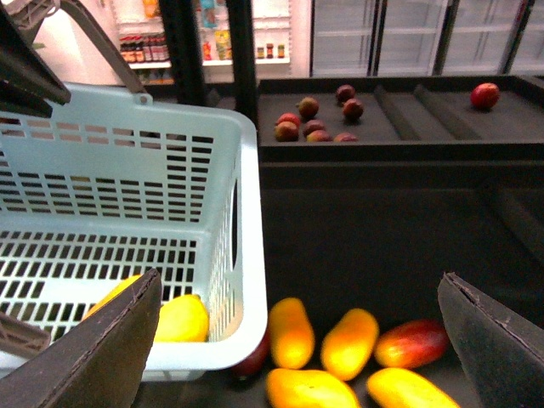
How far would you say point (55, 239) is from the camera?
0.456 m

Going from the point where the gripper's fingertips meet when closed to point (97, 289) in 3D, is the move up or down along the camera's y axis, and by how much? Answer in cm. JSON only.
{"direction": "down", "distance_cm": 7.9}

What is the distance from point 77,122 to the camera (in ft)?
1.228

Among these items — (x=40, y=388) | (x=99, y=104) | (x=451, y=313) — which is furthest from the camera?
(x=99, y=104)

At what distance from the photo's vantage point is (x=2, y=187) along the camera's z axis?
1.391 feet

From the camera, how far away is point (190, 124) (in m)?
0.390

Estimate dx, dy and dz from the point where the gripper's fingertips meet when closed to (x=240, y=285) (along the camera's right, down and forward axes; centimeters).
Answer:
(-3.2, 3.6, 15.5)

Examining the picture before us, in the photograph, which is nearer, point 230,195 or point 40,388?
point 40,388

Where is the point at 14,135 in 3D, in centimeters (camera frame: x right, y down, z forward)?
(-29.3, -8.3, 38.1)

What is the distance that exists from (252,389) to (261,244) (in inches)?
9.70

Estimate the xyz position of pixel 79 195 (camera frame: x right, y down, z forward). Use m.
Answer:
(-0.258, -0.016, 0.450)

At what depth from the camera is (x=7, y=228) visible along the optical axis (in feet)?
1.489

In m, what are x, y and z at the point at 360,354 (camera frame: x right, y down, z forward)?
(0.116, 0.192, 0.443)

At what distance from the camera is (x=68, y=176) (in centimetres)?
42.1

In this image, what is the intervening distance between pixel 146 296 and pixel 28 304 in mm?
411

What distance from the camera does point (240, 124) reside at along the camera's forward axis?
1.266 feet

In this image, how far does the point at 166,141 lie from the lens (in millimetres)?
398

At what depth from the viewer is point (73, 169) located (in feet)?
1.362

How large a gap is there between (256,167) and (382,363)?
32.1cm

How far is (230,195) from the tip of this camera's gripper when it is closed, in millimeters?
279

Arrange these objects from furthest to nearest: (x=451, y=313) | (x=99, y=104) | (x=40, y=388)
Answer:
(x=99, y=104) → (x=451, y=313) → (x=40, y=388)

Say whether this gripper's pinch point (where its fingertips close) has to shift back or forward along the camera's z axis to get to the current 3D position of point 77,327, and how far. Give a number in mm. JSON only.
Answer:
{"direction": "back", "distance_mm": 27}

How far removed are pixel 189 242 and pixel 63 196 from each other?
0.575ft

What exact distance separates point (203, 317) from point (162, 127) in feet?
0.733

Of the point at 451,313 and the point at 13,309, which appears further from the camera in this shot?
the point at 13,309

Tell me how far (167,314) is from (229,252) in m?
0.105
